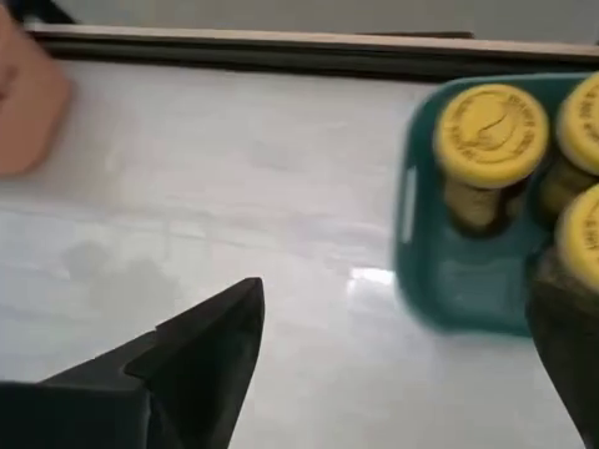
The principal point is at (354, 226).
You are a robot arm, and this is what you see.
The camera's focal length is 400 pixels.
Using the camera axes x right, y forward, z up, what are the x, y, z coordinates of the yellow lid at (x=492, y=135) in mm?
[61, 187, 42]
